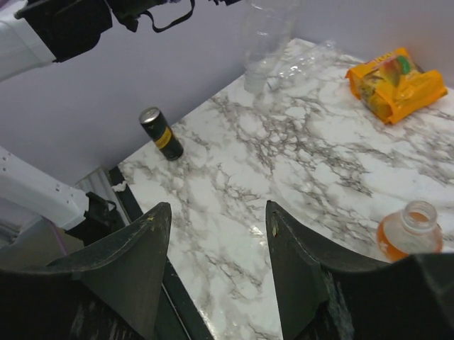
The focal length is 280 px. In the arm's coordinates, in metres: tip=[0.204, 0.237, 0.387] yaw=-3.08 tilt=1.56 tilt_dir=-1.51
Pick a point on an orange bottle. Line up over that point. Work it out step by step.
Orange bottle: pixel (410, 230)
Spot straight below the gripper: (296, 332)
Gap right in the picture ~ 0.142 m
Gap up in the picture ~ 0.047 m
Picture right, in the arm's axes = (cos(yaw), sin(yaw)) = (cos(-3.08), sin(-3.08)) = (-0.998, -0.062)
Picture up, in the arm's axes = (-sin(yaw), cos(yaw)) = (0.062, -0.998)
Move = gap right * picture right + gap up * picture up = 0.142 * (-0.998, -0.062) + 0.047 * (0.062, -0.998) = (-0.139, -0.056) m
Target = tip + move = (0.204, 0.237) + (-0.139, -0.056) = (0.065, 0.181) m
Distance to move = sqrt((-0.139)**2 + (-0.056)**2) = 0.150 m
Lined up to begin with (within 0.02 m)? 0.150 >= 0.02, so no
